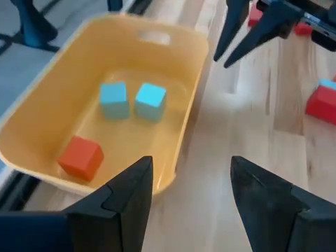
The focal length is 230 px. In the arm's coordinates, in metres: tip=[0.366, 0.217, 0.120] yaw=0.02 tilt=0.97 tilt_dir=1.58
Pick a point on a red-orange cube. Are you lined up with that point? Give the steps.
Red-orange cube: at (79, 156)
Spot straight below the gripper: (184, 228)
Gap right in the image ≈ -0.101 m
Gap up in the image ≈ 0.057 m
Image right, in the arm's axes = (cos(yaw), sin(yaw)) = (cos(0.02), sin(0.02)) = (1.000, 0.020)
Image up, in the arm's axes = (-sin(yaw), cos(yaw)) = (-0.020, 1.000)
Move = gap right × image right + gap up × image up = -0.101 × (1.000, 0.020) + 0.057 × (-0.020, 1.000) = (-0.102, 0.055) m
New position = tip + move = (0.366, 0.217) + (-0.102, 0.055) = (0.264, 0.272) m
Length of the move = √((-0.102)² + 0.055²) = 0.116 m
Lined up (within 0.02 m)? 0.116 ≥ 0.02, so no
